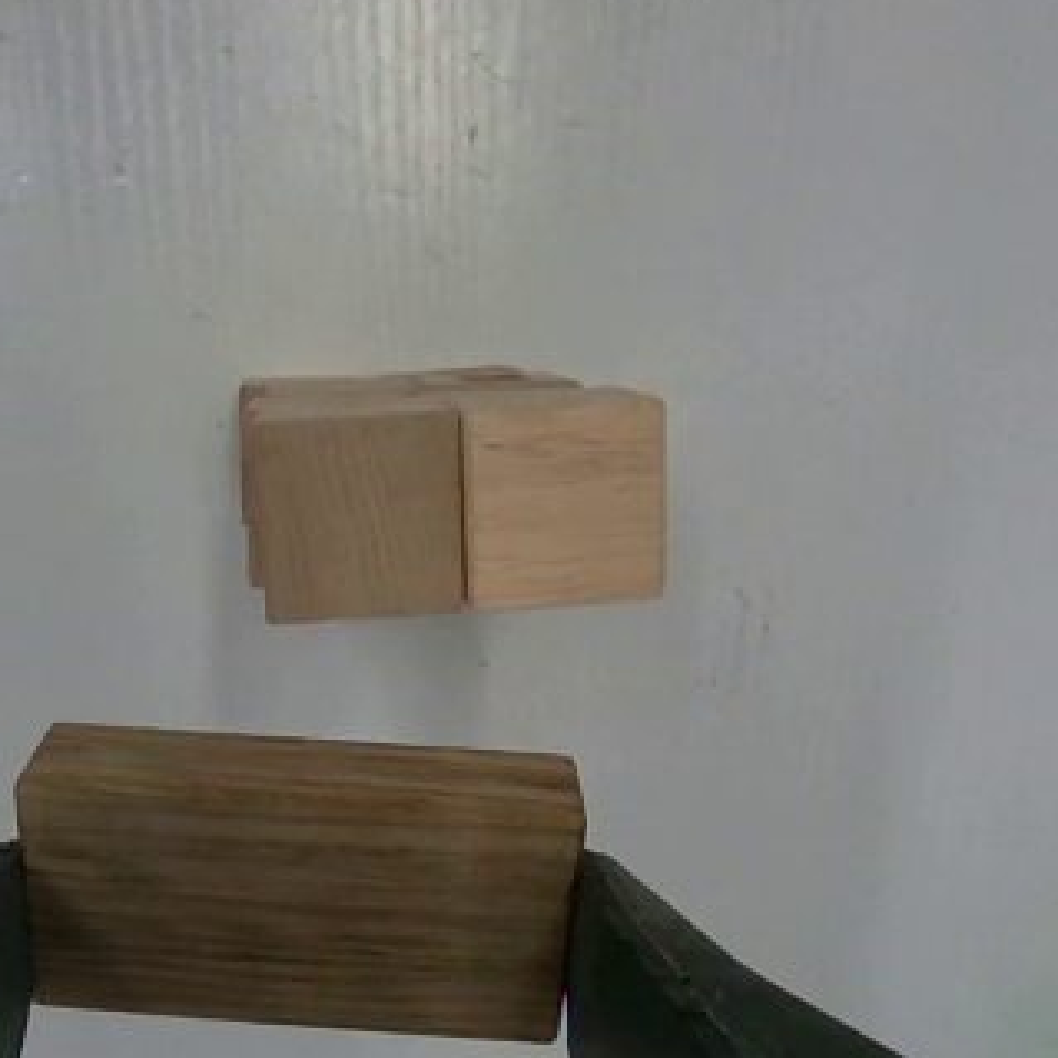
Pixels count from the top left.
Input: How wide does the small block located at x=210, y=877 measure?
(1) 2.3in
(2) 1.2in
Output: (2)
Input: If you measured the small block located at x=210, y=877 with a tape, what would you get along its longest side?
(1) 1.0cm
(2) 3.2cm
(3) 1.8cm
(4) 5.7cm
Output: (4)
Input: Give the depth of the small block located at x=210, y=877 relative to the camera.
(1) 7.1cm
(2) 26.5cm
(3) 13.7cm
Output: (3)
